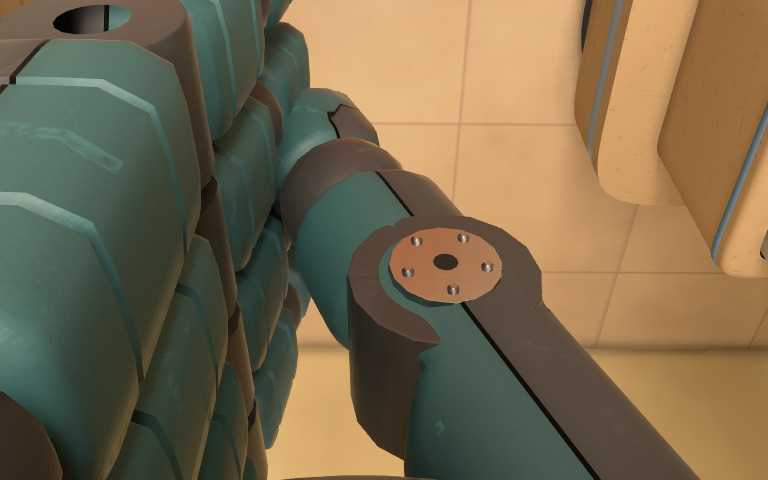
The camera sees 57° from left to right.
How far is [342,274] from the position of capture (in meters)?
0.123

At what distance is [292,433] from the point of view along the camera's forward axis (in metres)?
1.474

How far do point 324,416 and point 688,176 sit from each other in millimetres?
899

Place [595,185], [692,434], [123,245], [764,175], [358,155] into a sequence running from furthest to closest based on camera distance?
[692,434], [595,185], [764,175], [358,155], [123,245]

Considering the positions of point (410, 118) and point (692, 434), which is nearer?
point (410, 118)

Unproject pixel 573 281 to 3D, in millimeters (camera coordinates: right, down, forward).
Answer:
(408, 89, 1523)

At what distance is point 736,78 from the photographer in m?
0.826

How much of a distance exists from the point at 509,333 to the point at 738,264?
859 millimetres

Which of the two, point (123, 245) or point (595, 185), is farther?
point (595, 185)

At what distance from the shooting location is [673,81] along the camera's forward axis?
1.002 meters

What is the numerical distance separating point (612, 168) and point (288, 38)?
1.009 m

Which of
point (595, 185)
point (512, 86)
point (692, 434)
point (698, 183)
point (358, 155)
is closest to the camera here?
point (358, 155)

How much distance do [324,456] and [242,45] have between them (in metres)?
1.401

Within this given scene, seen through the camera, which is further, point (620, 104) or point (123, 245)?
point (620, 104)

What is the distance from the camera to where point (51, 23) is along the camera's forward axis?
0.092m

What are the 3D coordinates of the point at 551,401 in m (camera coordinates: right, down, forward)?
(0.022, 0.021, 0.092)

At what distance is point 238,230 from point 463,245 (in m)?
0.040

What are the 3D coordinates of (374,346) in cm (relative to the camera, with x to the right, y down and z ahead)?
(-0.1, 1.6, 10.9)

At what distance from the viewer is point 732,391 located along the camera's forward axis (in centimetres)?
156.6

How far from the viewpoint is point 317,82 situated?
4.010 feet

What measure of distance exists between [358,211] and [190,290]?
0.040 metres

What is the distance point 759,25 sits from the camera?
2.549 feet

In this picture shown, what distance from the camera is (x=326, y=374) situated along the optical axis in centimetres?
159.4
